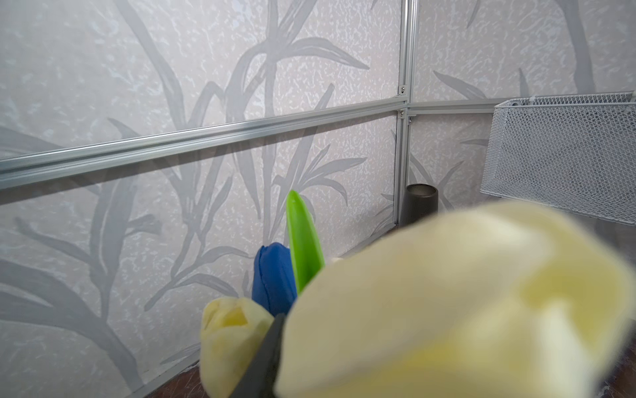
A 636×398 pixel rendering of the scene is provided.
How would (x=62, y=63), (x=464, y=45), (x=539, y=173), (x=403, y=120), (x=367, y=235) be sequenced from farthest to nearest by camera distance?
(x=367, y=235) > (x=403, y=120) > (x=464, y=45) > (x=539, y=173) > (x=62, y=63)

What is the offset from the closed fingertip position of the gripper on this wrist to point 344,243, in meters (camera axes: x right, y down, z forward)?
(0.086, 0.083, 0.608)

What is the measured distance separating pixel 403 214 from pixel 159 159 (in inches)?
19.80

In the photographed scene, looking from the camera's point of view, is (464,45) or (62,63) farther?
(464,45)

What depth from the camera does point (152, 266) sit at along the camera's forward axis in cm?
39.2

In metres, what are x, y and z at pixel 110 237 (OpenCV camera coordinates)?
(-0.323, 0.057, 0.347)

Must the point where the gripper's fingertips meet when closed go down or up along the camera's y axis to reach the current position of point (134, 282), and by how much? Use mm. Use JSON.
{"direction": "down", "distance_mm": 84}

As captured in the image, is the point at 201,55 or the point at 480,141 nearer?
the point at 201,55

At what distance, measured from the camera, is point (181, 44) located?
34.6cm

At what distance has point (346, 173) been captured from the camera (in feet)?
2.11

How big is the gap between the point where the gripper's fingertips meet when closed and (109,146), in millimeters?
355

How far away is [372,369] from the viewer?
65 mm

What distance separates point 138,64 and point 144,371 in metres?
0.50

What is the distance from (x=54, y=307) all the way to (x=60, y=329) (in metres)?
0.04

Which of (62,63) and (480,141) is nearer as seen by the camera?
(62,63)

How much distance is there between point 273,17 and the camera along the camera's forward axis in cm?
41.8

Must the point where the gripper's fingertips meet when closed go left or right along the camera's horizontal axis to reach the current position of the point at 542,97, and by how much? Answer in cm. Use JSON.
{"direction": "right", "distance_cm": 45.6}

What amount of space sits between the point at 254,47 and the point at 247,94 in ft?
0.26

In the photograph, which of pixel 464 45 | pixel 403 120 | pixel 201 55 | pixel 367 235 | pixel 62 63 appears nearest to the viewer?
pixel 62 63

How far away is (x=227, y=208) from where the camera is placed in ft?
1.48

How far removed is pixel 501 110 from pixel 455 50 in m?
0.21

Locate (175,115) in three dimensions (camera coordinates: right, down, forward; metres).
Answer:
(-0.231, -0.125, 0.363)

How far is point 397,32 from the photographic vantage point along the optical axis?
0.63m

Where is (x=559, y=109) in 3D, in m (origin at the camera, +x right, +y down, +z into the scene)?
(0.479, -0.162, 0.437)

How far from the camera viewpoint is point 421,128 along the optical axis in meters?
0.69

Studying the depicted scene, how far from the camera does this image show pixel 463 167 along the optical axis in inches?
25.00

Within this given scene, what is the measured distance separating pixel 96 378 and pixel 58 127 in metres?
0.38
